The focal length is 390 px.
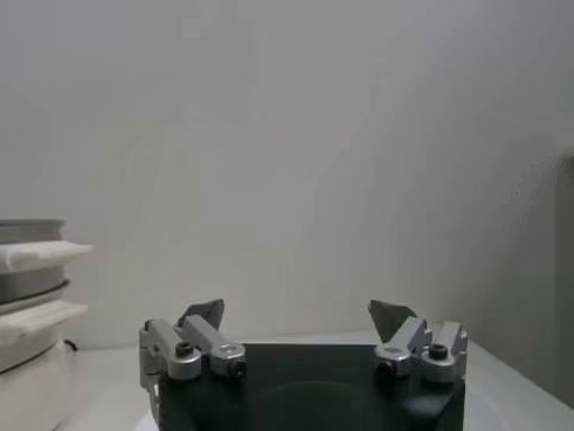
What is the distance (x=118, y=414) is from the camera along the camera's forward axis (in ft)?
1.386

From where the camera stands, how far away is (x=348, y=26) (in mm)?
701

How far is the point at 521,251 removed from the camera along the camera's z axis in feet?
2.410

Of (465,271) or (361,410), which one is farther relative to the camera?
(465,271)

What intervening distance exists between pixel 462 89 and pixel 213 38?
462mm

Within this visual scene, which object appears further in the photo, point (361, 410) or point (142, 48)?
point (142, 48)

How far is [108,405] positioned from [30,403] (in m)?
0.113

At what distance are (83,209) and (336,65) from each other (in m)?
0.520

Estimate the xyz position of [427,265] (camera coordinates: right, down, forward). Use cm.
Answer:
(26.0, 9.2, 72.3)

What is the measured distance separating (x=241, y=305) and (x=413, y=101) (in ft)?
1.590

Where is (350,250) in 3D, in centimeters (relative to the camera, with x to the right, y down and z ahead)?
(11.5, 6.3, 71.1)

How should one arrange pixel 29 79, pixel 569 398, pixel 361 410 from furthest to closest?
pixel 569 398, pixel 29 79, pixel 361 410

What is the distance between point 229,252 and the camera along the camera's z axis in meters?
0.695

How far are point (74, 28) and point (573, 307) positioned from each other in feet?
3.471

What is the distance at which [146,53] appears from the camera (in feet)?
2.245

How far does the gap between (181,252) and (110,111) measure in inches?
10.98

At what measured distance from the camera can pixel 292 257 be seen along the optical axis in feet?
2.306

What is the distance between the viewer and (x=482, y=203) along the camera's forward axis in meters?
0.727

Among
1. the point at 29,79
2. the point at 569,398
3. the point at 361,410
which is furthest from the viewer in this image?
the point at 569,398

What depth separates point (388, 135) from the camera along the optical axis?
0.711 m

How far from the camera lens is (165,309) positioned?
69.2 cm

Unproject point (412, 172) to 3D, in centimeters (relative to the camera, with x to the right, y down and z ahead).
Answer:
(22.9, -7.8, 71.6)

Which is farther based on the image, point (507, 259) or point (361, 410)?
point (507, 259)
